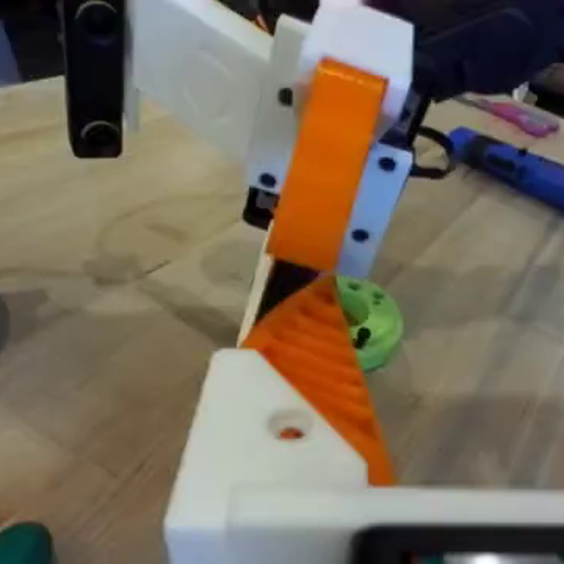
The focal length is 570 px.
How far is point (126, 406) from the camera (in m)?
0.320
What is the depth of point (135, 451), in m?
0.300
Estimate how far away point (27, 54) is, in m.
2.686
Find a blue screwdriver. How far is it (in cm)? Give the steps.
Position in the image: (544, 179)
Opposite edges: (533, 196), (548, 160)
Apparent span = √((548 − 533)² + (196 − 160)²) = 39 px
Actual span ≈ 4.3 cm
Distance from the camera = focal length × actual span / apparent span = 570 × 4.3 / 39 = 62.8 cm
